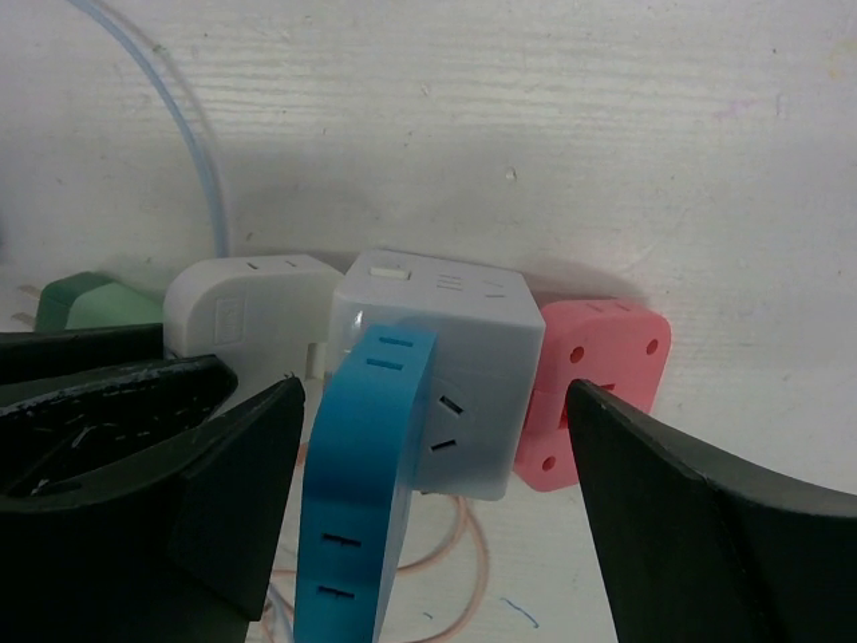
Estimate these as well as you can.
Give the horizontal offset in the image from the fingertips to the white plastic cube socket seen at (480,308). Answer in millimetres. Tell me briefly.

My estimate is 12 mm right.

The gripper needs to line up with the pink charger seen at (608,342); what side-to-side move does that take? Answer in millimetres. Tell me briefly.

Probably 55 mm right.

Question for the scene: gripper goes 10 mm ahead in its facing direction — is the pink charger seen at (608,342) still beyond it? Reply YES or NO.

YES

